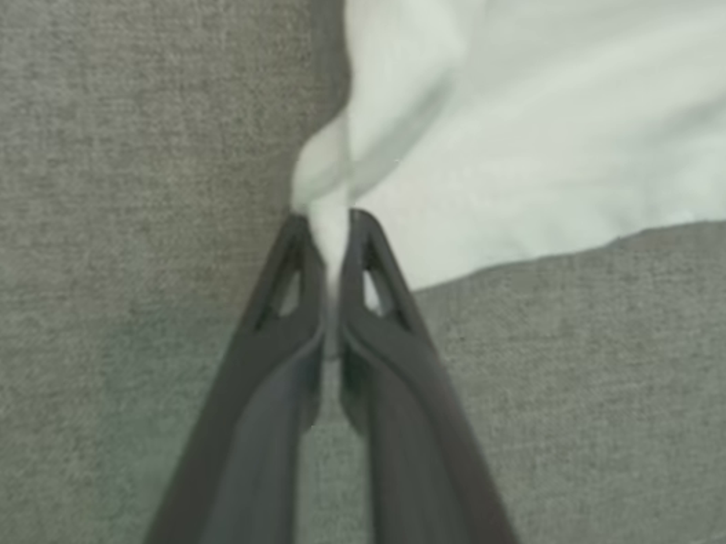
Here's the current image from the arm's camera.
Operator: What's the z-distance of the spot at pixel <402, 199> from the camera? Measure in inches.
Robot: I'd say 4.7 in.
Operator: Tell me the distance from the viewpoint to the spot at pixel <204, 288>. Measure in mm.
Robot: Maybe 115 mm.
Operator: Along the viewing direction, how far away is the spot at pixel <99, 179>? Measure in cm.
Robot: 10.7 cm from the camera.
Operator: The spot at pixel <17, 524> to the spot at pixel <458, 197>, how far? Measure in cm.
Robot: Looks like 9.2 cm.
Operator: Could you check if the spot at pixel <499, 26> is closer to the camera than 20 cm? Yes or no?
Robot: Yes.
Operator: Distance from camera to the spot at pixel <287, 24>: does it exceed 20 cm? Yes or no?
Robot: No.
